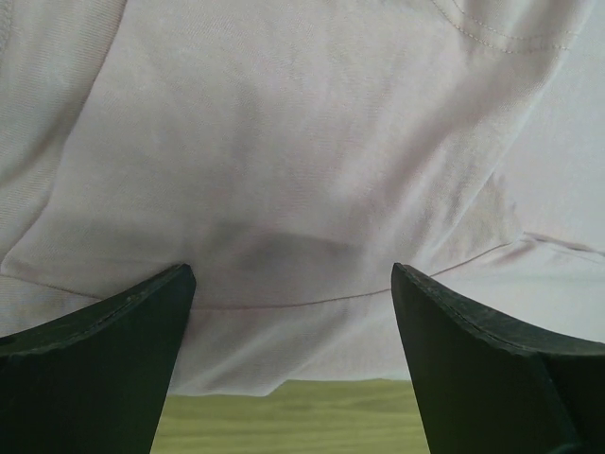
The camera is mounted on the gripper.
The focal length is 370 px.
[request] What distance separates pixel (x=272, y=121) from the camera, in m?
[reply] ~0.144 m
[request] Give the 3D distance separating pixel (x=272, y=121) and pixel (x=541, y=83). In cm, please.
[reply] ~13.3 cm
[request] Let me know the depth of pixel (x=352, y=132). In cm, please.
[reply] ~15.7 cm
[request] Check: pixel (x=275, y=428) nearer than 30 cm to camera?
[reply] yes
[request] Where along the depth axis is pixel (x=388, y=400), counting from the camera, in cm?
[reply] ~22.0 cm
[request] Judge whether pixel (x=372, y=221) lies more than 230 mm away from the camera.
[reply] no
